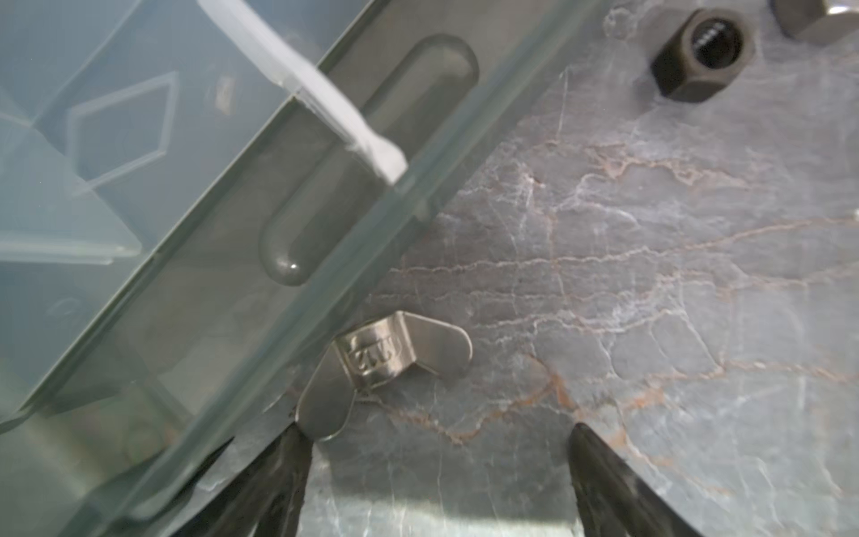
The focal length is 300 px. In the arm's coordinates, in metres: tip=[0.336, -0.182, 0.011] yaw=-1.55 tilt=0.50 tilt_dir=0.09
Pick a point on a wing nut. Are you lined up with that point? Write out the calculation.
Wing nut: pixel (385, 363)
Spot straight below the gripper: (437, 428)
Gap right in the picture ≈ -0.015 m
Gap up in the picture ≈ 0.023 m
Picture right, in the arm's axes = (cos(yaw), sin(yaw)) = (cos(-1.55), sin(-1.55)) = (0.021, -1.000)
Picture up, in the arm's axes = (-sin(yaw), cos(yaw)) = (1.000, 0.021)
Move = gap right × picture right + gap up × picture up = -0.015 × (0.021, -1.000) + 0.023 × (1.000, 0.021) = (0.023, 0.015) m
Target = tip + move = (0.336, -0.182) + (0.023, 0.015) = (0.359, -0.167) m
Distance to move = √(0.023² + 0.015²) = 0.027 m
Lined up (within 0.02 m)? 0.027 ≥ 0.02, so no
